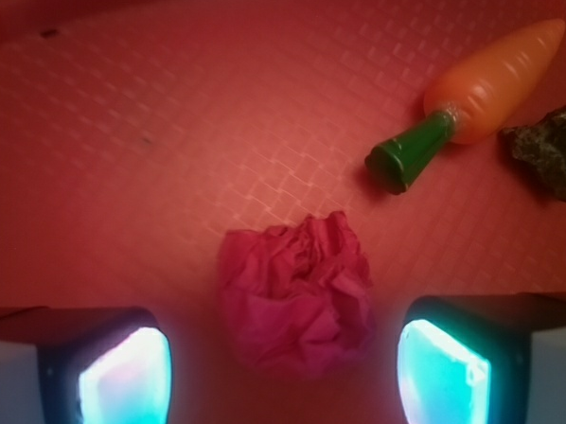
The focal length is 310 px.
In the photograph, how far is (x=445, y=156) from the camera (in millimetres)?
127

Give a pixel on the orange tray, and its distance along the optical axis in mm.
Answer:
[176, 121], 119 mm

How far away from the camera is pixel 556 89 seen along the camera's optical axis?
0.444 feet

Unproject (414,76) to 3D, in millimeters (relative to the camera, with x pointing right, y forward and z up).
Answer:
(55, 130, 57)

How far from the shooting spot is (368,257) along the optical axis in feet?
0.393

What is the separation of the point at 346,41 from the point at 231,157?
69mm

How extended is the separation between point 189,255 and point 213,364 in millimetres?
41

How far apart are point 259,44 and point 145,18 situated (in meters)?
0.049

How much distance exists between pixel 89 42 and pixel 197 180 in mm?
74

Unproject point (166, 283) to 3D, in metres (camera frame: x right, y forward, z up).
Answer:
(-0.043, 0.112, -0.026)

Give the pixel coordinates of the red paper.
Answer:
[296, 296]

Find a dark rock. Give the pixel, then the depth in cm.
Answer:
(554,150), 11.0 cm

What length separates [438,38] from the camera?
0.435 feet

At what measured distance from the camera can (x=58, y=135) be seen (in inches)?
4.48

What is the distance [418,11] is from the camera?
133 millimetres

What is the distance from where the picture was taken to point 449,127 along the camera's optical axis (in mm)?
107

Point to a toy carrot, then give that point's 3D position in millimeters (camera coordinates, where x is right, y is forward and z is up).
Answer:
(478, 88), at (67, 104, 42)

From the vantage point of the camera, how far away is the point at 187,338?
4.37 inches
